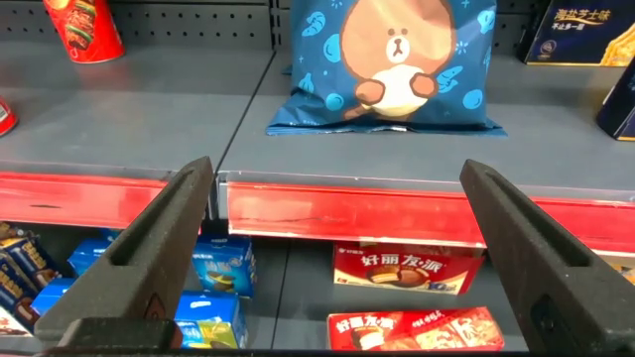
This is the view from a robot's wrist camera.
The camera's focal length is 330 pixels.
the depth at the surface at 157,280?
about 7.8 cm
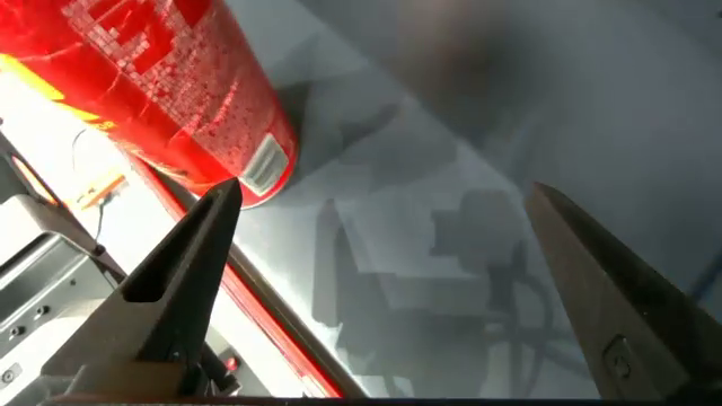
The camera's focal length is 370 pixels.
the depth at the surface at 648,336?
about 6.9 cm
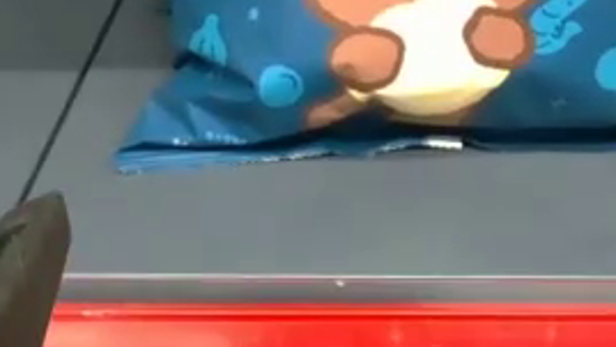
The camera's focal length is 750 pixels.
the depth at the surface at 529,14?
about 27.8 cm
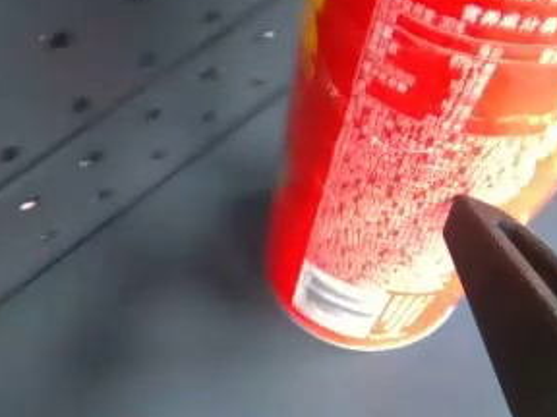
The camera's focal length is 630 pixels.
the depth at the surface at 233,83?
about 23.3 cm
